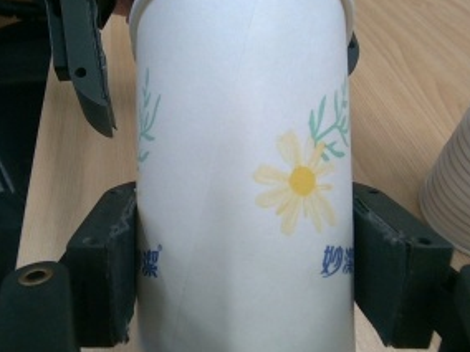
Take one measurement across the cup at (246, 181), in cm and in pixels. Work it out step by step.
Physical span ≈ 4.7 cm
Edge pixels: (137, 183), (351, 181)
Apparent span = √((351 − 137)² + (183 − 181)²) = 214 px
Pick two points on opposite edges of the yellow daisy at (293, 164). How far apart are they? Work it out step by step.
Physical span ≈ 1.9 cm
Edge pixels: (292, 131), (295, 227)
Apparent span = √((295 − 292)² + (227 − 131)²) = 96 px
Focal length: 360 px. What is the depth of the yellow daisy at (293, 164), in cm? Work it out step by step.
Depth = focal length × physical span / apparent span = 360 × 1.9 / 96 = 7.1 cm
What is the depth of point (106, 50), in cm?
37.6
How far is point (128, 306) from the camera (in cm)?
7.7
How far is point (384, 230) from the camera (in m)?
0.074
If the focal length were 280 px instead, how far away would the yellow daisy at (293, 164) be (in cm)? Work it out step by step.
Depth = focal length × physical span / apparent span = 280 × 1.9 / 96 = 5.5 cm
